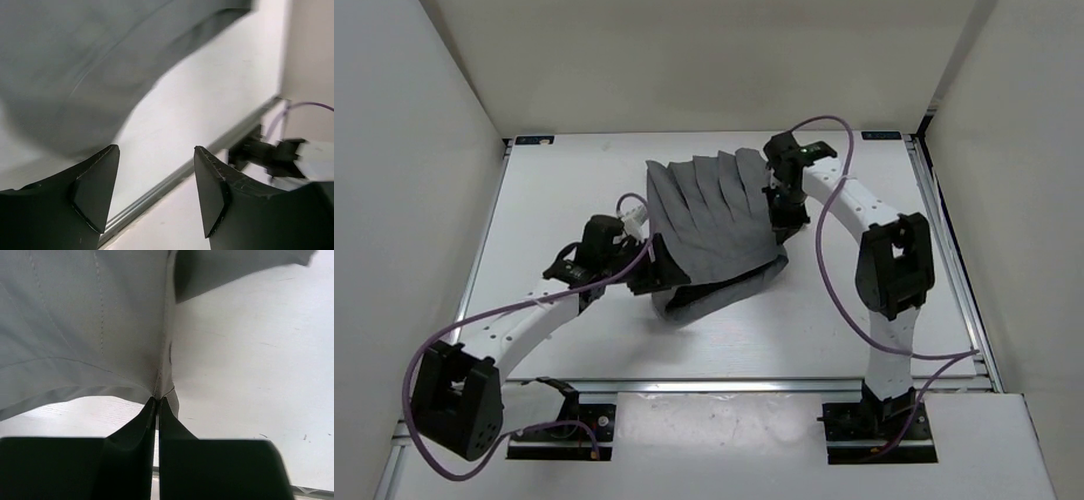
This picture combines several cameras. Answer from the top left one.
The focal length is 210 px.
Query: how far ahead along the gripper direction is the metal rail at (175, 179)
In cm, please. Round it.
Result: Around 8 cm to go.
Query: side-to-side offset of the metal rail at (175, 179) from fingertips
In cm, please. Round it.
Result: Just about 3 cm to the right.
